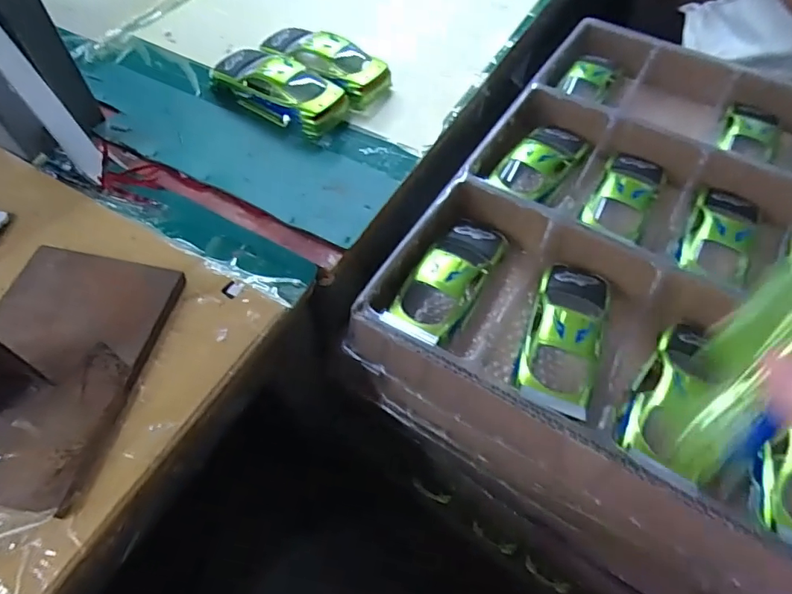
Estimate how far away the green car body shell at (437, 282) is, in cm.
36.3
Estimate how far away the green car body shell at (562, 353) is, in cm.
34.1
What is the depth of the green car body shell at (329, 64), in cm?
45.0
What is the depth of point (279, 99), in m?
0.41
